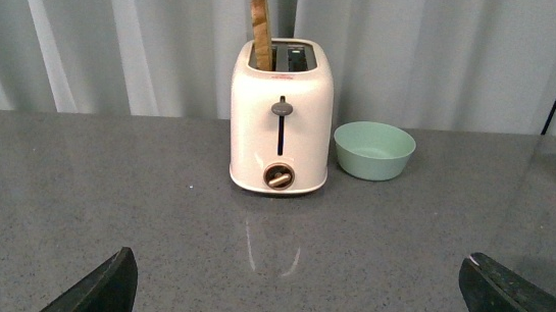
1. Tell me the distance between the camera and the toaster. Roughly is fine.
approximately 459 mm
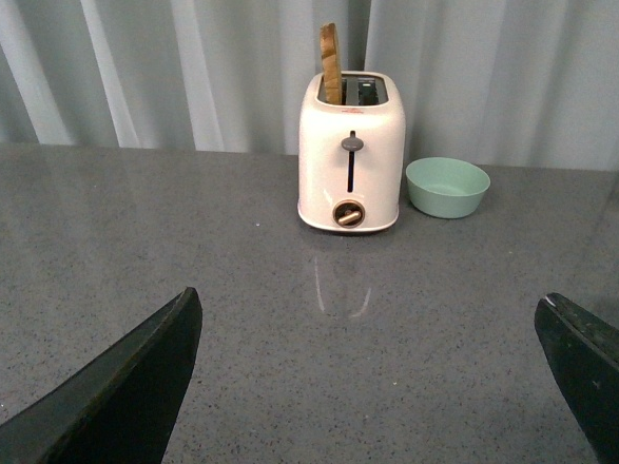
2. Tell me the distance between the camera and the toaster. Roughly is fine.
approximately 459 mm
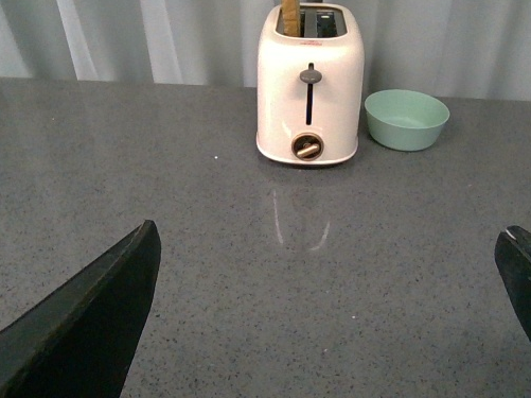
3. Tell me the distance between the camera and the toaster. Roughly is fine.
approximately 459 mm
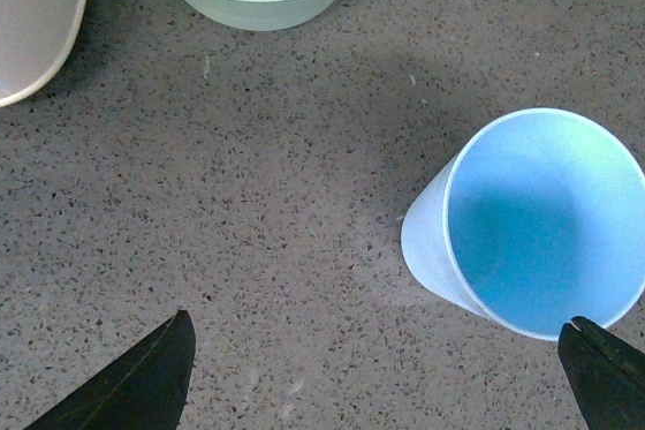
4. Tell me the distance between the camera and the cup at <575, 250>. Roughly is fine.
approximately 178 mm
